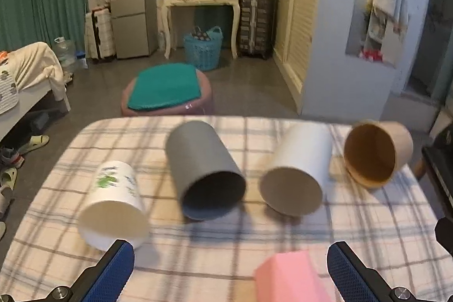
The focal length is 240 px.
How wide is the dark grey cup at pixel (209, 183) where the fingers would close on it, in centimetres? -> The physical width of the dark grey cup at pixel (209, 183) comes out to 6cm.
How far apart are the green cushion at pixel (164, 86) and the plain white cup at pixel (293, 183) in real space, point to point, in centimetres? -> From the green cushion at pixel (164, 86) to the plain white cup at pixel (293, 183) it is 51cm.
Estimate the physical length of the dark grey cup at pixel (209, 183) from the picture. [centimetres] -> Tip to tip, the dark grey cup at pixel (209, 183) measures about 11cm.
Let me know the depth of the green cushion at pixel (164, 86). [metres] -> The distance from the camera to the green cushion at pixel (164, 86) is 0.60m.
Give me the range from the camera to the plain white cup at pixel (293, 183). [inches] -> The plain white cup at pixel (293, 183) has a depth from the camera of 9in.
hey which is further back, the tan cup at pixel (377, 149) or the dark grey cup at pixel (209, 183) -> Checking the tan cup at pixel (377, 149) against the dark grey cup at pixel (209, 183), the farther from the camera turns out to be the tan cup.
